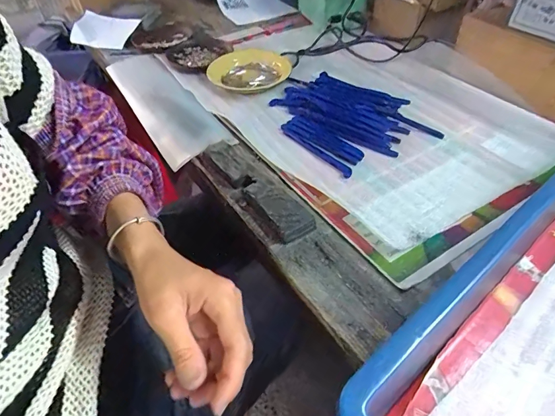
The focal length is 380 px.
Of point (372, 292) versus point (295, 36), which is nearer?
point (372, 292)

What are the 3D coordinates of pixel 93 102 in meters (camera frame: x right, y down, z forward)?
(-0.180, -0.103, 0.374)

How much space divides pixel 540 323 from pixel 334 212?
20.3 centimetres

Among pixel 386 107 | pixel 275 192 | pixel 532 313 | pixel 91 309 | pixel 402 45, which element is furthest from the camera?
pixel 402 45

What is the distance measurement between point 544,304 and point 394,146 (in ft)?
0.799

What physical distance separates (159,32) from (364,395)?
2.491 ft

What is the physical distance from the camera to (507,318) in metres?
0.316

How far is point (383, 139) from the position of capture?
49.9 cm

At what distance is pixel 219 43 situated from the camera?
692mm

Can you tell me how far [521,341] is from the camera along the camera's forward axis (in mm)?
301

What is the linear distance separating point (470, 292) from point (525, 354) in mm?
64

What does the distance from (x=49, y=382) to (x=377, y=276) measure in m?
0.288

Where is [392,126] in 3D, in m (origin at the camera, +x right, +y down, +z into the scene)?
(0.156, -0.111, 0.521)

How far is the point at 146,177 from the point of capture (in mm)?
388

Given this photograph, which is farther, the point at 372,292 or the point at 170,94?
the point at 170,94

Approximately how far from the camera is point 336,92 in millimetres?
575

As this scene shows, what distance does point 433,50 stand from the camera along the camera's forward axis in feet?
2.056

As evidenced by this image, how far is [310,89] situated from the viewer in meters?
0.574

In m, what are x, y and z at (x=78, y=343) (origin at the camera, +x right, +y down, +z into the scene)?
(-0.173, 0.118, 0.334)

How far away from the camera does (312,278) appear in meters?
0.359

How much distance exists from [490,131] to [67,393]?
556 mm

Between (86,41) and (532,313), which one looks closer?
(532,313)

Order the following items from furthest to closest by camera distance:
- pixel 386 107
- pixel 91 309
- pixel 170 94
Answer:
pixel 170 94, pixel 386 107, pixel 91 309
